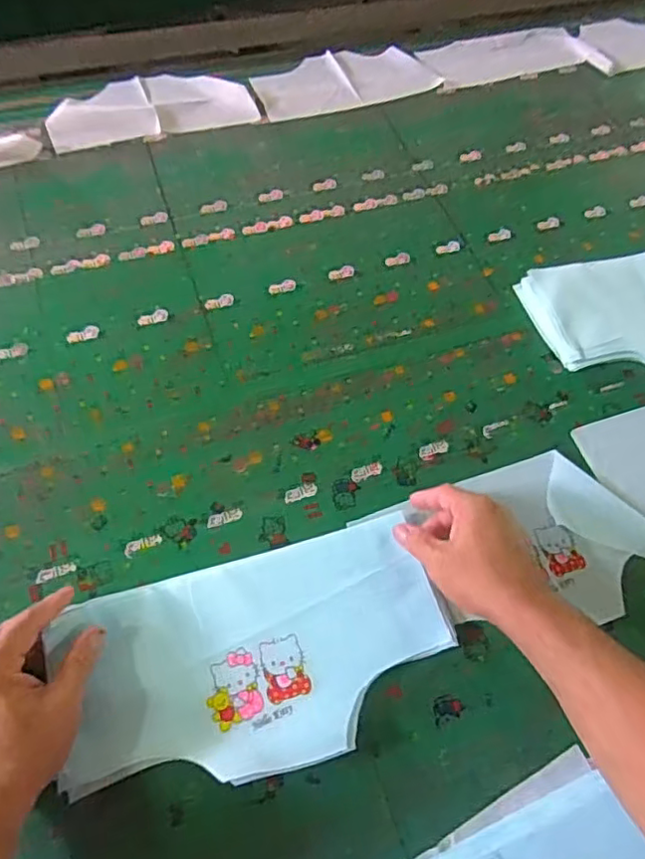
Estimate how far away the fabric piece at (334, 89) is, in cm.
89.9
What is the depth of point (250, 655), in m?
0.47
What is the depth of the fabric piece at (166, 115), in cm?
82.6
